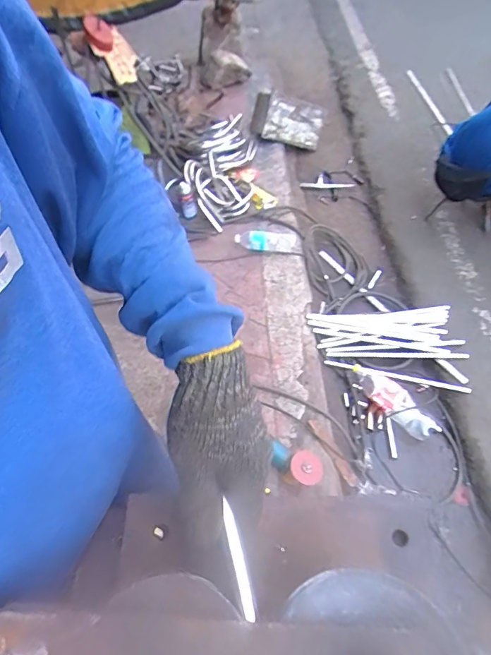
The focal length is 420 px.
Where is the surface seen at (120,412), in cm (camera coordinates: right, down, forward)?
(-9.5, 6.5, 31.6)

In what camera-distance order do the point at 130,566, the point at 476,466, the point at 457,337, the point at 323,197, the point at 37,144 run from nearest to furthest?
the point at 37,144
the point at 130,566
the point at 476,466
the point at 457,337
the point at 323,197

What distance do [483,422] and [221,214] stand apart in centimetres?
123.2

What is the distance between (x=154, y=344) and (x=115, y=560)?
0.184 m

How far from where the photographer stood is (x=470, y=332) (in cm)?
158.5

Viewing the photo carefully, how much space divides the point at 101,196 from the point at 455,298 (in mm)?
1659

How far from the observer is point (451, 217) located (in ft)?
6.021

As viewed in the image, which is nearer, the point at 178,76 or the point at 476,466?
the point at 476,466

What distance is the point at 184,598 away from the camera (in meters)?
0.262

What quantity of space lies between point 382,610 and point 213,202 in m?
1.604

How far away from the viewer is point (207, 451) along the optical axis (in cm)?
29.0

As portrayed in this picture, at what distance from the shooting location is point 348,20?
2234 millimetres

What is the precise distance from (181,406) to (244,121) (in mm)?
1927

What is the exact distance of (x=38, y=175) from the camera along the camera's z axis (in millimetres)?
238

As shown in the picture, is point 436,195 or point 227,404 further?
point 436,195

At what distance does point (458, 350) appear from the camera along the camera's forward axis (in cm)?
153.7

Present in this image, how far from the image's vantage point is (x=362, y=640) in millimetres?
248

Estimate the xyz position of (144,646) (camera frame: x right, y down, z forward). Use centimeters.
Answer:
(-6.0, 18.9, 24.6)

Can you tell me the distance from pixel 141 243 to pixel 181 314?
0.067 m

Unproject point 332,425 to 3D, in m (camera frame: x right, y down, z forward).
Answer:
(0.291, 0.329, 1.390)

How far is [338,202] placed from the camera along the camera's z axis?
6.620ft

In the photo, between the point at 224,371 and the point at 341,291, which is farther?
the point at 341,291

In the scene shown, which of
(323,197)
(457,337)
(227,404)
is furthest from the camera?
(323,197)
